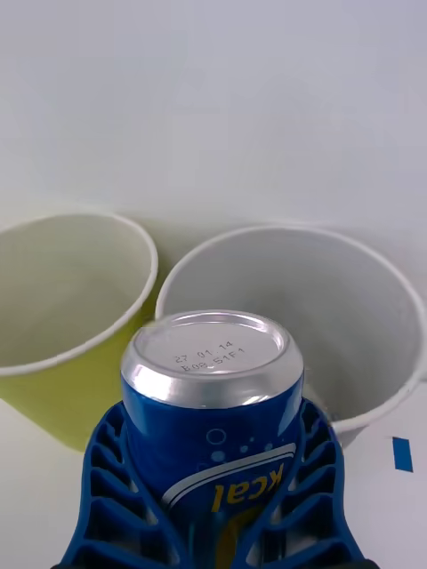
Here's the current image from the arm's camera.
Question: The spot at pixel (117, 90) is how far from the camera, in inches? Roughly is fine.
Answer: 11

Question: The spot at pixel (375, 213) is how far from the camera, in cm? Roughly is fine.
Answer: 32

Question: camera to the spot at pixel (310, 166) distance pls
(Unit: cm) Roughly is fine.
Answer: 30

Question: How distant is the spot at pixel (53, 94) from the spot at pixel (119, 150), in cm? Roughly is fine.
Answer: 7

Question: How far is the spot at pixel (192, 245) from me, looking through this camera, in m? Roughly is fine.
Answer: 0.39

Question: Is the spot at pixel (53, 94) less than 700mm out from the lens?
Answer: Yes

